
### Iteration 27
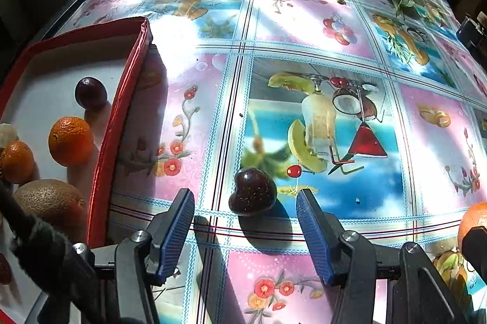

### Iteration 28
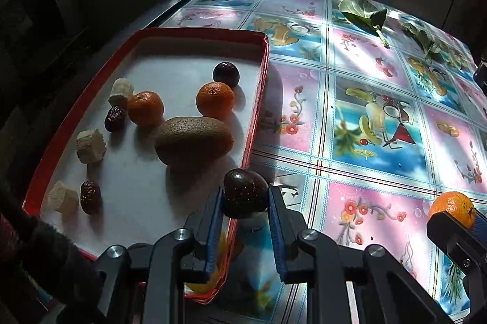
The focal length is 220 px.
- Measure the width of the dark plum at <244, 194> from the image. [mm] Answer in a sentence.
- The physical width of the dark plum at <244, 194> comes out to 24 millimetres.
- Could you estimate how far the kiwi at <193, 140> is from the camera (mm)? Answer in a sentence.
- From the viewpoint of this photo, the kiwi at <193, 140> is 157 millimetres away.
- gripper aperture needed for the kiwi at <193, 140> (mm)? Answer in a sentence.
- The real-world width of the kiwi at <193, 140> is close to 37 millimetres.
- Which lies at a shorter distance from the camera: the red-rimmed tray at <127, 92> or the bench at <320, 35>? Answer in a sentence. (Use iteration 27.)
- Comparing the red-rimmed tray at <127, 92> and the bench at <320, 35>, the smaller distance from the camera belongs to the red-rimmed tray.
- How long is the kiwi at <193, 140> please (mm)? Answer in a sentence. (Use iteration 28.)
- From one end to the other, the kiwi at <193, 140> is roughly 60 millimetres.
